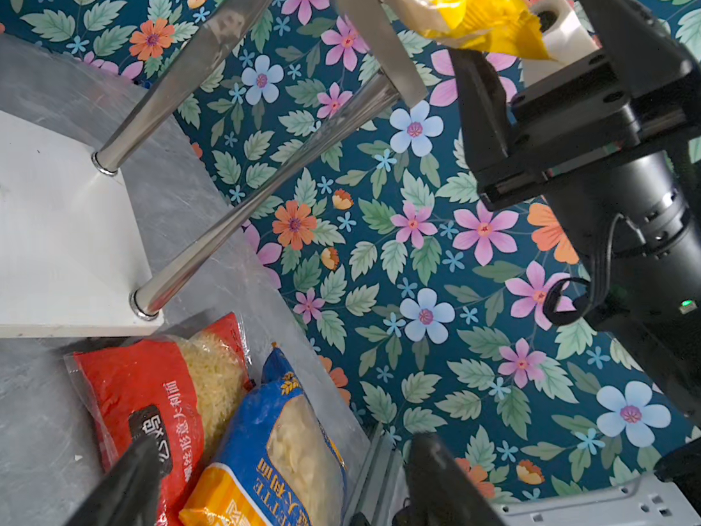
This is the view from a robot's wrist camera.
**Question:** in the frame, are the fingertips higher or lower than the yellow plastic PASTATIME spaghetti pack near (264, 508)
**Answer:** higher

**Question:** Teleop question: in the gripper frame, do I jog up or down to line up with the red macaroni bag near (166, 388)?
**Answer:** down

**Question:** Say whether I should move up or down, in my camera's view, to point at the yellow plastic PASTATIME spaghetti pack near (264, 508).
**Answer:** down

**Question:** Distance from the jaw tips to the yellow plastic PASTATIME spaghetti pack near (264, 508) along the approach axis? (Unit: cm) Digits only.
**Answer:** 15.3

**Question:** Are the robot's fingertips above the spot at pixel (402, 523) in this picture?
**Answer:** yes

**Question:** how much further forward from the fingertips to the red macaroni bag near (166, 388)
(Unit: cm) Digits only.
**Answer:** 20.2

